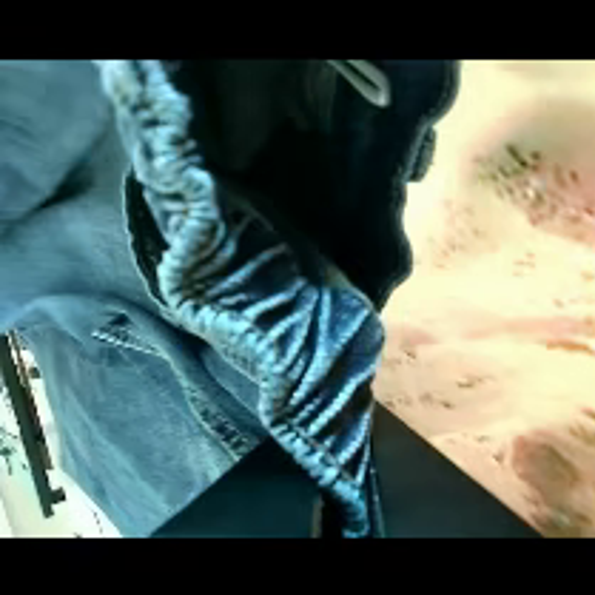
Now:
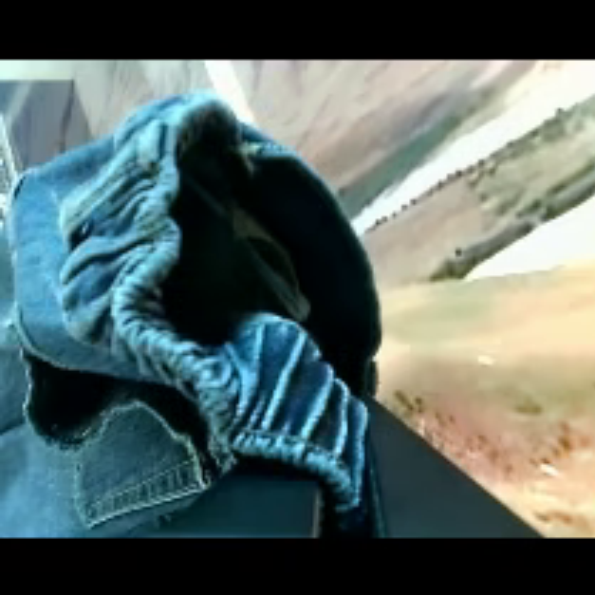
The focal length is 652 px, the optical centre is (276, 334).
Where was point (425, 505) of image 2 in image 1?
on the gripper
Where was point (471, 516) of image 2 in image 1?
on the gripper
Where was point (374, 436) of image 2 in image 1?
on the gripper
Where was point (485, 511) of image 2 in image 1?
on the gripper
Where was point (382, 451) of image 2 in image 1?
on the gripper
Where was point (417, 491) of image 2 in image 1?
on the gripper
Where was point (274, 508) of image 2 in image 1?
on the gripper
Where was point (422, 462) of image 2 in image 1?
on the gripper
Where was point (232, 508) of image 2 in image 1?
on the gripper
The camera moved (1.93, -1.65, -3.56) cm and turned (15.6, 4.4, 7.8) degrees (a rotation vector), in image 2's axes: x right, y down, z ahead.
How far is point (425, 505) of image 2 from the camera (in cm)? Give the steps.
In image 1: it moves with the camera, so can't triangulate
Depth by eye ~ 10.7 cm
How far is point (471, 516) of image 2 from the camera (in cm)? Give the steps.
In image 1: it moves with the camera, so can't triangulate
Depth by eye ~ 10.3 cm
